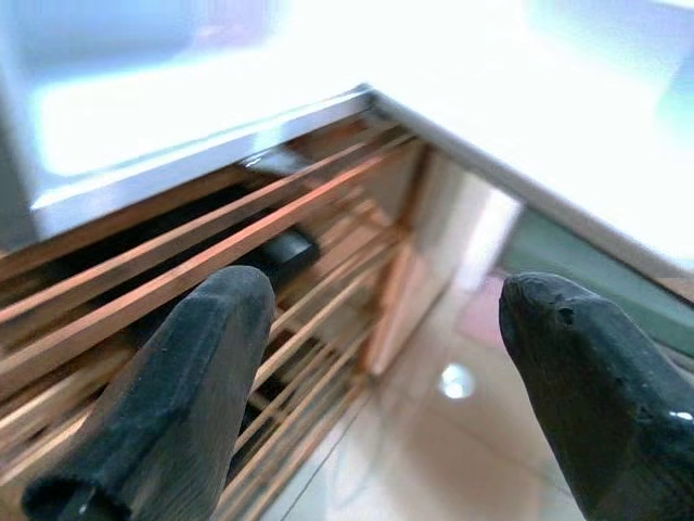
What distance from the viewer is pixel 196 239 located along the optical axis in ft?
0.842

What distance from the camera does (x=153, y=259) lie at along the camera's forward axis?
0.236 meters

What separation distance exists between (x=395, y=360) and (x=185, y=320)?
863 mm

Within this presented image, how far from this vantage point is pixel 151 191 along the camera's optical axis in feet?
0.873

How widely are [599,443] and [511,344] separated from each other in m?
0.032

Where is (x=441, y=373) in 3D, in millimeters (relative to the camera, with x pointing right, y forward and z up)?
(218, 1022, -276)

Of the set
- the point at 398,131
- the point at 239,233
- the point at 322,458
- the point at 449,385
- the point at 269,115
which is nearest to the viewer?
the point at 239,233

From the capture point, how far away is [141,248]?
227 mm

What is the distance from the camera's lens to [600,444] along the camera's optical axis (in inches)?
2.66

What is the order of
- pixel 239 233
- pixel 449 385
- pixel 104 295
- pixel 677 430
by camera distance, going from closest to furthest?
pixel 677 430
pixel 104 295
pixel 239 233
pixel 449 385

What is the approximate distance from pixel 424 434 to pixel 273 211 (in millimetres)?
741

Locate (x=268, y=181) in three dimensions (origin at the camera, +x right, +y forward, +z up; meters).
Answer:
(-0.063, 0.341, 0.058)

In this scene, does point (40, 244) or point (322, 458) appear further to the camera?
point (322, 458)

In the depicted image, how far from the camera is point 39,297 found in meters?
0.201

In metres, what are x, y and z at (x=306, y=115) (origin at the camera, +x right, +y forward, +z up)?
(-0.036, 0.371, 0.119)

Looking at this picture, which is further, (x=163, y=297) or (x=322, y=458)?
(x=322, y=458)

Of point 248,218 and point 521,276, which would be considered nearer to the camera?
point 521,276

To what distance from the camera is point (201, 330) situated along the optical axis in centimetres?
6.8

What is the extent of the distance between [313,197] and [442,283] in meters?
0.681

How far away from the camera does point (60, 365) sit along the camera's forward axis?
219mm

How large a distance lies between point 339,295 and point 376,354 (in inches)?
13.70

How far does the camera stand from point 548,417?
8.4cm
